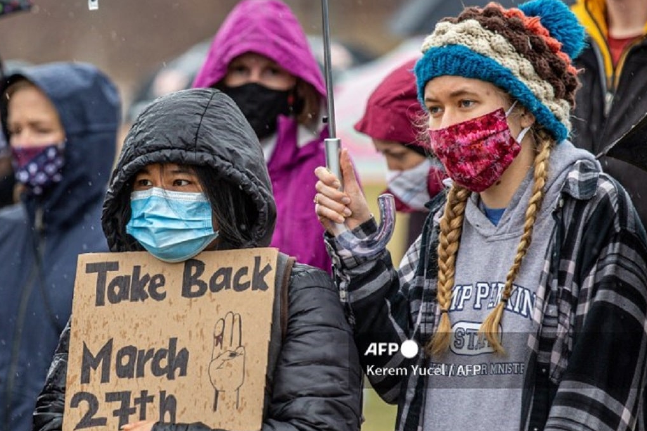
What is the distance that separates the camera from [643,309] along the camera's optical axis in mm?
7667

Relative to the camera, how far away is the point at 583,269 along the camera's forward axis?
25.4 feet

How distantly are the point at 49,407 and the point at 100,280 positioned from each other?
14.9 inches

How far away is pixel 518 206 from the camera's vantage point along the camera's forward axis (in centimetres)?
816

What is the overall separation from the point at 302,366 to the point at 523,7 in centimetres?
169

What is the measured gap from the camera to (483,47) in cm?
815

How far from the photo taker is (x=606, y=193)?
25.8 ft

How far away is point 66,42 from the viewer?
1517cm

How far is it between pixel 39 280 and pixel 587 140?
7.75ft

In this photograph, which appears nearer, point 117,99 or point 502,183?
point 502,183

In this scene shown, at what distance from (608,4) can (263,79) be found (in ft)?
5.37

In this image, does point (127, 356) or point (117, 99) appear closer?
point (127, 356)

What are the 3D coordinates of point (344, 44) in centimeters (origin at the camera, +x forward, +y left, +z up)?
(1391, -10, 83)

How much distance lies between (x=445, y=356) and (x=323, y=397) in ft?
2.39

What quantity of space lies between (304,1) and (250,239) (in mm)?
6540

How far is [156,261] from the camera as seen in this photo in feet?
25.9

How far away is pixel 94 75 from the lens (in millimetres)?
12124

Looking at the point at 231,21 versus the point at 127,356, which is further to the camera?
the point at 231,21

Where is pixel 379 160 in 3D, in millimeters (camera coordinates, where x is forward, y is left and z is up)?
(11721, -231, 226)

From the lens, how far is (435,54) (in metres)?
8.30

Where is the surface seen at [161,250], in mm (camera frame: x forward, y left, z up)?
(7763, 439, -96)
